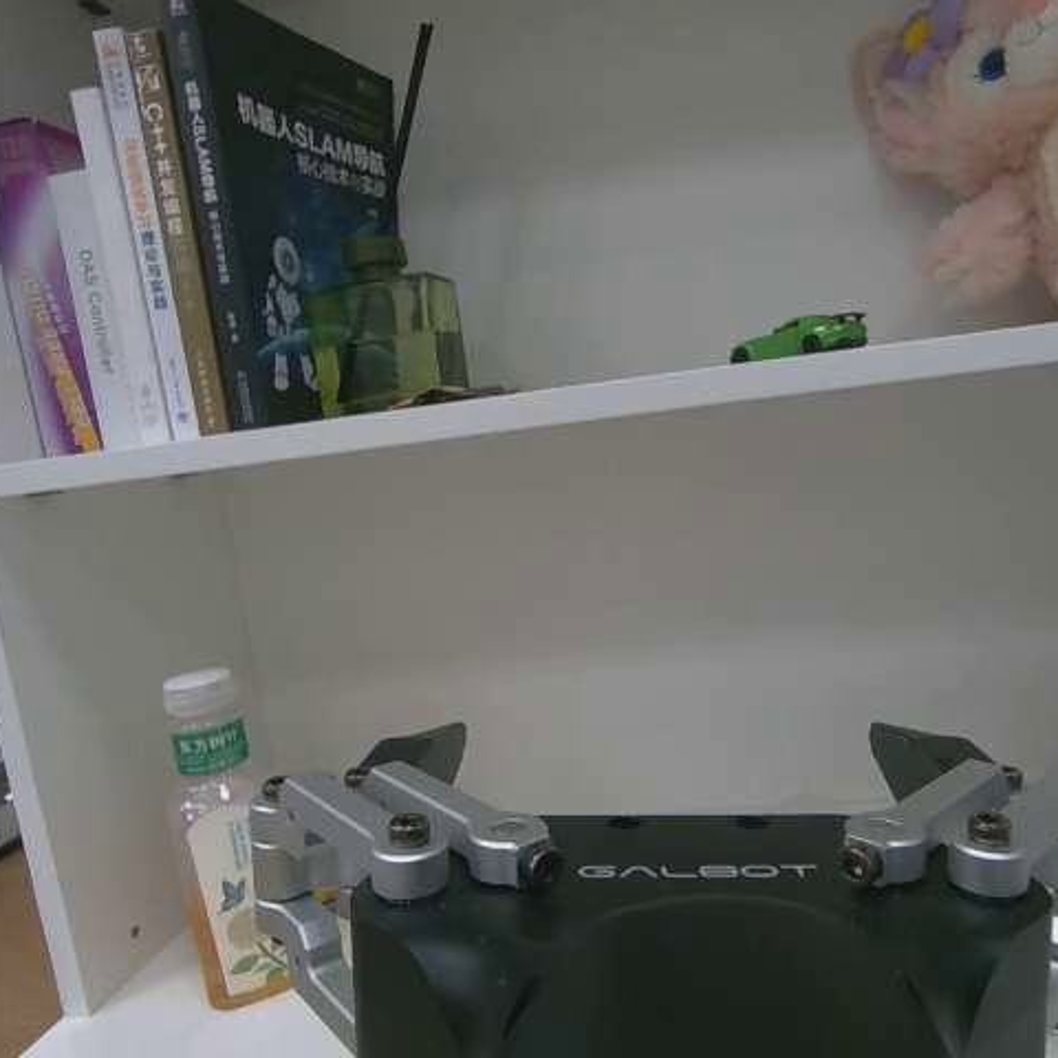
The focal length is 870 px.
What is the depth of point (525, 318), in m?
0.671
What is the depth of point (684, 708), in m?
0.702
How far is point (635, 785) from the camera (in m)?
0.717
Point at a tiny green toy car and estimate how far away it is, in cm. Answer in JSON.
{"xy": [810, 331], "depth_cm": 47.3}
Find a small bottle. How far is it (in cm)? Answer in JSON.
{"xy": [247, 968], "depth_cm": 52.7}
